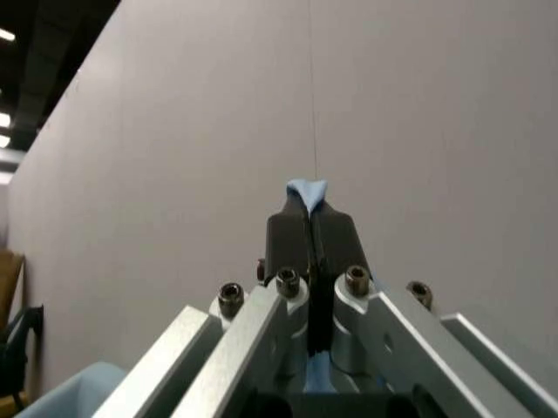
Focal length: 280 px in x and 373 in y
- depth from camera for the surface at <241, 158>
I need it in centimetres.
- ~75.3 cm
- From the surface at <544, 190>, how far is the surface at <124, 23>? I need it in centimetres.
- ~162.8 cm
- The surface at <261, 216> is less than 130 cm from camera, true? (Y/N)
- Y
